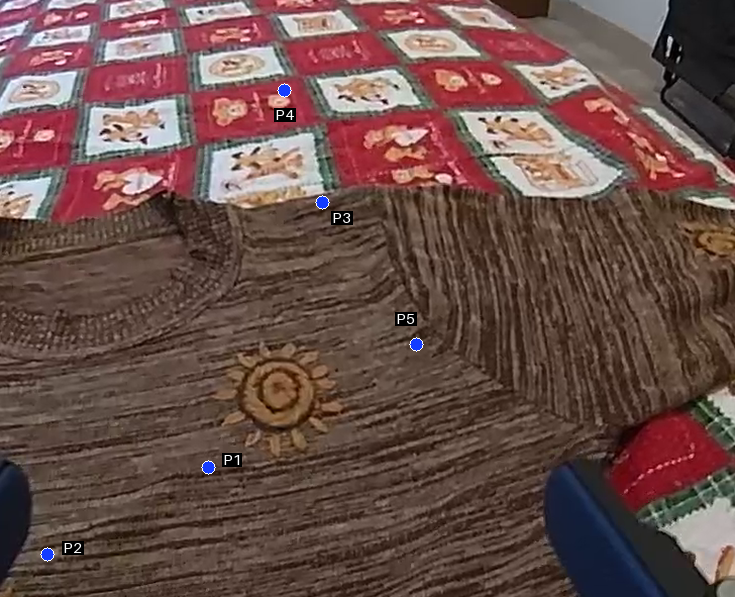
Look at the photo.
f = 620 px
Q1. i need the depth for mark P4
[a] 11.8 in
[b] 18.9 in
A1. [b]

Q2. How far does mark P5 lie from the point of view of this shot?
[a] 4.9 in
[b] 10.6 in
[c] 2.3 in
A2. [b]

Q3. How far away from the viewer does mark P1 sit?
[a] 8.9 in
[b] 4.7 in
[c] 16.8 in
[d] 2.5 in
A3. [a]

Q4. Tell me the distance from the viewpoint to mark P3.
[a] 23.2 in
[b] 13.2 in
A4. [b]

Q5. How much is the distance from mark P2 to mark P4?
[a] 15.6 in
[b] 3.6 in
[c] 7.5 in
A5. [a]

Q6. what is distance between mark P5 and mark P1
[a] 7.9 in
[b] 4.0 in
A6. [b]

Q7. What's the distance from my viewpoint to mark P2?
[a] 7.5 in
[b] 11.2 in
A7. [a]

